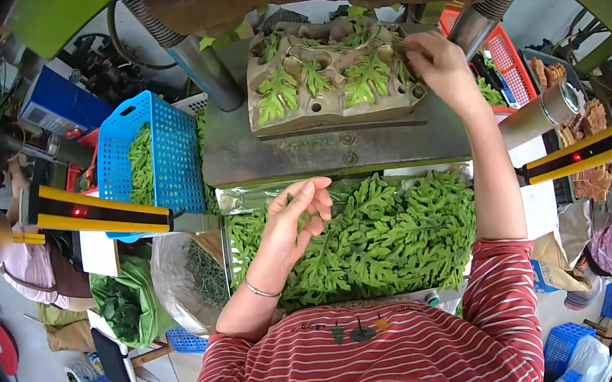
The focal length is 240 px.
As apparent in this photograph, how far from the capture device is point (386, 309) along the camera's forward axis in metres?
0.281

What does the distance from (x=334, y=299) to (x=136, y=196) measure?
2.086 feet

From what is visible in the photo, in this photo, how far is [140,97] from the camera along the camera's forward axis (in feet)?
1.511

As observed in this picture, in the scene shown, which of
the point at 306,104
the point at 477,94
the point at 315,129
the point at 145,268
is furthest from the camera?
the point at 145,268

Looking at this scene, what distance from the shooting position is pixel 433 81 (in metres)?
0.236

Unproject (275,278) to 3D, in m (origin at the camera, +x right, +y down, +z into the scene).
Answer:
(-0.043, 0.121, 0.315)

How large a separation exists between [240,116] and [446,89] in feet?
1.009

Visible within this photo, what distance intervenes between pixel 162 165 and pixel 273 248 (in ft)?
1.168

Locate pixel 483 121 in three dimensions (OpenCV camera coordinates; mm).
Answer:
(197, -79, 206)

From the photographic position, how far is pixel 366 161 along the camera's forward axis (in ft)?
1.122

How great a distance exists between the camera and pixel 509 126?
34.2 cm

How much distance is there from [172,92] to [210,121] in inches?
49.51

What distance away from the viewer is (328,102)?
0.293 metres

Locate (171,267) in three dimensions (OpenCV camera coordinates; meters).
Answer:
(-0.479, 0.268, 0.718)

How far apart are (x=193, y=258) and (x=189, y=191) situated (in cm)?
36.0

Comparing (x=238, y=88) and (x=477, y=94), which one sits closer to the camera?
(x=477, y=94)

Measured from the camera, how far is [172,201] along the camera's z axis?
492 millimetres

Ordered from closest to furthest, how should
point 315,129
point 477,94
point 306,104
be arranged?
point 477,94, point 306,104, point 315,129

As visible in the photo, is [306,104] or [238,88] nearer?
[306,104]

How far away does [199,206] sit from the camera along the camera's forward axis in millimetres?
606

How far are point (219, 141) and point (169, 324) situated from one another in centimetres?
90.5

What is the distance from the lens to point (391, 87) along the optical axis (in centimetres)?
28.8

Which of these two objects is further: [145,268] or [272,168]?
[145,268]
